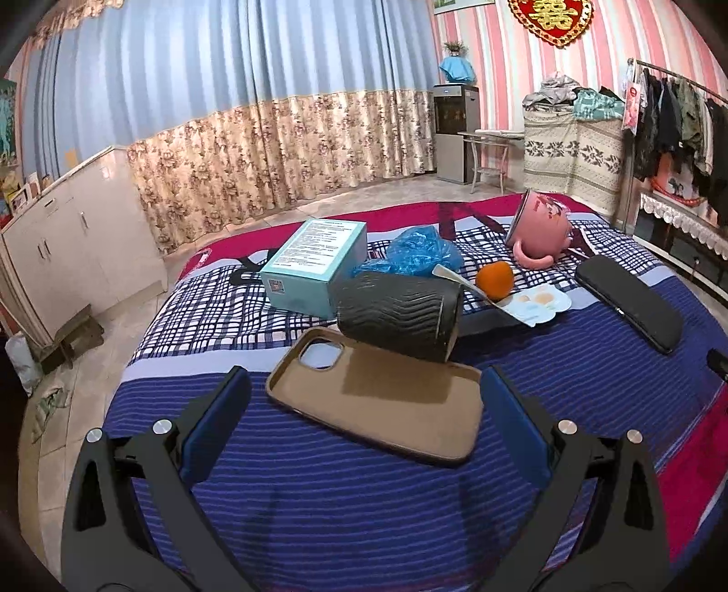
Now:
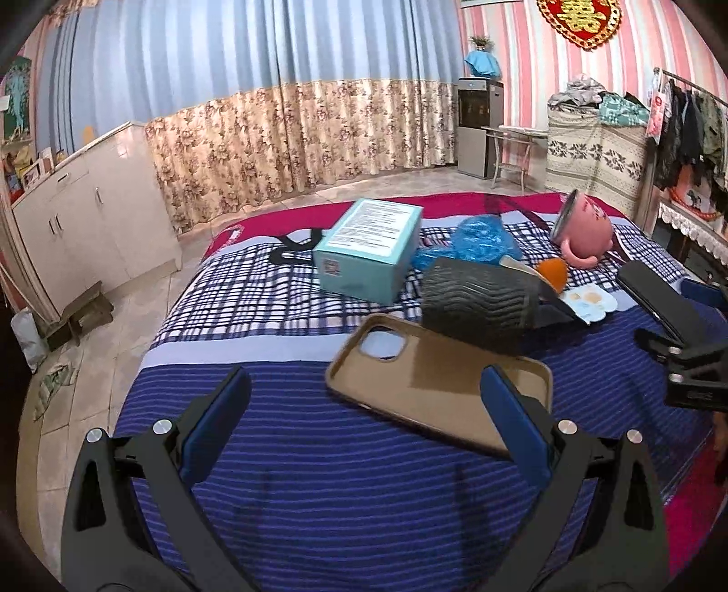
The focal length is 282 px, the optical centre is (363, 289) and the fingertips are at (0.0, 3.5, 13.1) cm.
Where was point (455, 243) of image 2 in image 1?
[390, 256]
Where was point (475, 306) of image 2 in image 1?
[387, 317]
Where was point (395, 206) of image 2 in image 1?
[340, 224]
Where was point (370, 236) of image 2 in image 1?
[310, 255]
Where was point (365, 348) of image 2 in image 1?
[304, 359]
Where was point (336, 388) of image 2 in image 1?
[275, 396]
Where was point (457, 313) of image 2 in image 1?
[370, 324]
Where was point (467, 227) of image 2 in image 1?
[402, 239]
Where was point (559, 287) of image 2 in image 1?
[504, 291]
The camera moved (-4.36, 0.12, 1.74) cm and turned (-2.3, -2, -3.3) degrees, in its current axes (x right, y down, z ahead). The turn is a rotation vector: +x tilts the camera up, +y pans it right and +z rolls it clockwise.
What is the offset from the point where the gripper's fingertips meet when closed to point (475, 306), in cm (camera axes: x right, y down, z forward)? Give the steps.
In image 1: (387, 317)
Lens distortion: too large to triangulate
Depth by eye ≈ 15.3 cm
Right of the camera ≈ 6.4 cm
Down from the camera ≈ 1.0 cm
From the fingertips = (right, down, depth) − fingertips = (6.4, 1.0, 15.3) − (0.0, 3.5, 13.1) = (6.4, -2.5, 2.2) cm
Between the fingers? no
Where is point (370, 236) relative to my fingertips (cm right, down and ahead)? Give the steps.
In image 1: (310, 255)
Lens distortion: small
Corrected for the turn = (310, 255) rotated by (2.3, 2, 3.3) degrees = (322, 241)
Shift in x = 322 − 370 = -48 px
Pixels from centre = 322 − 363 = -41 px
Depth = (focal length × move right − pixels from centre × move ahead) ÷ shift = (282 × (-4.36) − (-41) × 1.74) ÷ (-48) = (-1229.52 − (-71.34)) ÷ (-48) = -1158.18 ÷ (-48) = 24.1 cm
Right of the camera = (x − centre x) × depth ÷ focal length = (370 − 363) × 24.1 ÷ 282 = 0.6 cm
Down from the camera = (y − centre y) × depth ÷ focal length = (236 − 289) × 24.1 ÷ 282 = -4.5 cm
From the fingertips = (right, down, depth) − fingertips = (0.6, -4.5, 24.1) − (0.0, 3.5, 13.1) = (0.6, -8.0, 11.0) cm
Between the fingers? no
